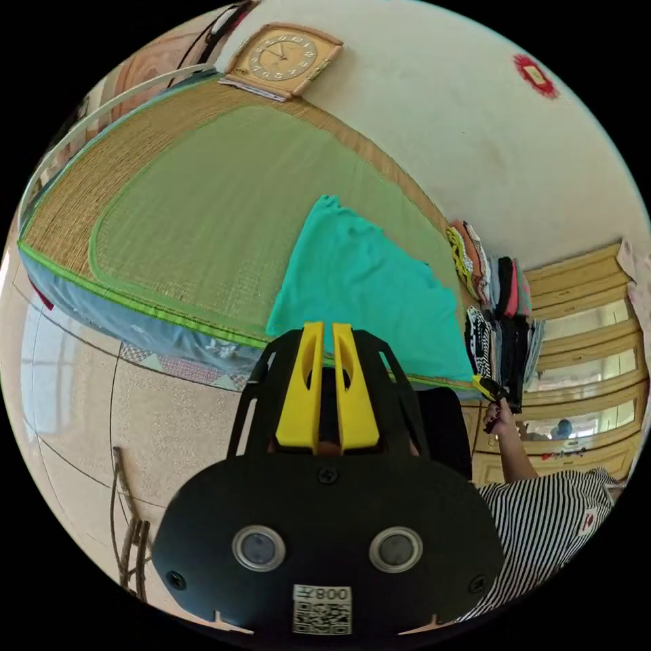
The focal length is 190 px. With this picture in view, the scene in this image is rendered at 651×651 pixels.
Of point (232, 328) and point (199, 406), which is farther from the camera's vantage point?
point (199, 406)

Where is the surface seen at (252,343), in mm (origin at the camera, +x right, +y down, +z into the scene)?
(-130, 22, 316)

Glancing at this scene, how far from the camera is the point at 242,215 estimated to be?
34.6 centimetres

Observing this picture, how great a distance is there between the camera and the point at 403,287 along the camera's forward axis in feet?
1.959

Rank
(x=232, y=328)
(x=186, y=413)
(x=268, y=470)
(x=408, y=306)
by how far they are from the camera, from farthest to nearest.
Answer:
(x=186, y=413) → (x=408, y=306) → (x=232, y=328) → (x=268, y=470)

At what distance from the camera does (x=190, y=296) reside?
272 millimetres

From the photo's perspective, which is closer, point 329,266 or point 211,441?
point 329,266

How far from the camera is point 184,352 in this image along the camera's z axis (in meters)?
0.343

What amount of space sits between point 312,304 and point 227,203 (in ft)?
0.983

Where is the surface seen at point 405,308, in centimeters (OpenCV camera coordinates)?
(24.5, -7.1, 57.5)

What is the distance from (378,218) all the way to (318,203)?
10.65 inches

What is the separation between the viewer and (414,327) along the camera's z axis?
0.586m

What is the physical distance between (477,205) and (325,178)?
1216mm

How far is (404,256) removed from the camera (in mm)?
616

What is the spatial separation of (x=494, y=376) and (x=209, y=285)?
152.0 cm

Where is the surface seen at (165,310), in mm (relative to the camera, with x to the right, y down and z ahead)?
(-267, -34, 245)

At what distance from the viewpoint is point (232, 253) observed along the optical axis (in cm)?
32.5

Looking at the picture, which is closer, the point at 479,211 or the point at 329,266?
the point at 329,266

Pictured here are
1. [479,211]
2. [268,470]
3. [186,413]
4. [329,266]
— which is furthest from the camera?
[479,211]

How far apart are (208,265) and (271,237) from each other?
0.148 metres

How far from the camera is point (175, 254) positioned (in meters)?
0.263

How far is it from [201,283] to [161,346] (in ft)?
0.593

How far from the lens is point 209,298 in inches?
11.42
